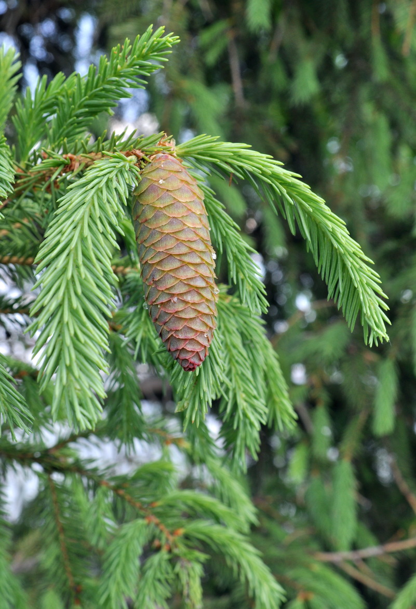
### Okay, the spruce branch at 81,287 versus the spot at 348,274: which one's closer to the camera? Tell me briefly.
The spruce branch at 81,287 is nearer the lens.

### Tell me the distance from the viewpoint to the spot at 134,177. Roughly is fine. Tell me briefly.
38 centimetres, roughly.

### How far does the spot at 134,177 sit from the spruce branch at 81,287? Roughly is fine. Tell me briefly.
The distance is about 7 centimetres.

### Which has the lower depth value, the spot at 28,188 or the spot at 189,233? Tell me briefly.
The spot at 189,233 is nearer the lens.

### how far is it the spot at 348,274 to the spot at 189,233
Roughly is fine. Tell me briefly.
Estimated: 9 centimetres.

